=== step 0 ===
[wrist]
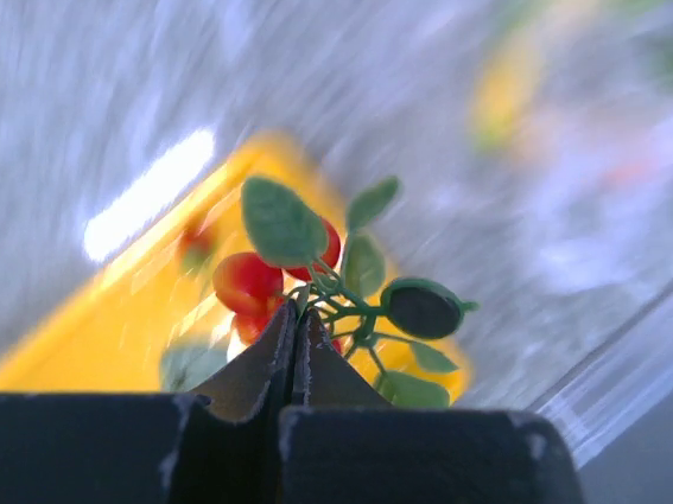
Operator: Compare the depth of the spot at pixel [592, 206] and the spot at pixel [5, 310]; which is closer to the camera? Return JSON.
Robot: {"answer": "spot at pixel [5, 310]"}
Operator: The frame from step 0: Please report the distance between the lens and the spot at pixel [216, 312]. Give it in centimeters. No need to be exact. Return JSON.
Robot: {"answer_cm": 38}
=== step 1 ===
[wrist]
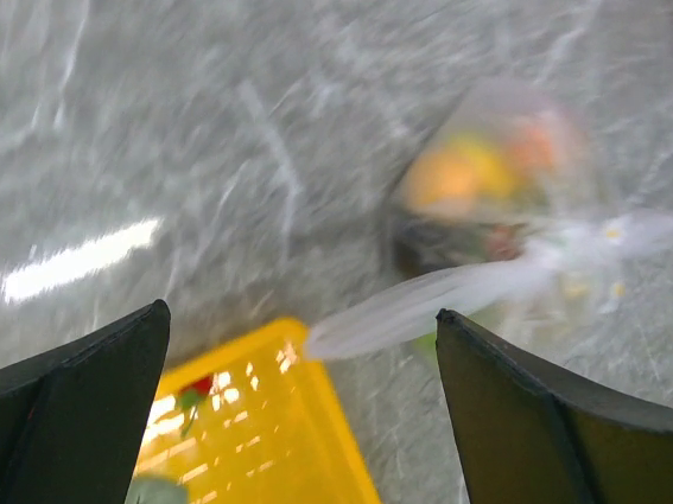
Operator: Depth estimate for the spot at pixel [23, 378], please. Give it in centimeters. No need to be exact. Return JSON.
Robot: {"answer_cm": 8}
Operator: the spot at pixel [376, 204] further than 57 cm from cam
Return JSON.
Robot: {"answer": false}
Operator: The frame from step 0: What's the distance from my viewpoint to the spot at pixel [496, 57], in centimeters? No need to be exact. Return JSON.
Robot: {"answer_cm": 39}
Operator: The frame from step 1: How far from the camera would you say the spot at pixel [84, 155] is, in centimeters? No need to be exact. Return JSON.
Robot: {"answer_cm": 34}
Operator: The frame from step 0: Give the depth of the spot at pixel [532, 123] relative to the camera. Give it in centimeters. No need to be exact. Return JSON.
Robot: {"answer_cm": 40}
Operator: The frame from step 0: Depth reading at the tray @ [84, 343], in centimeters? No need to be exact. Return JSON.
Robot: {"answer_cm": 36}
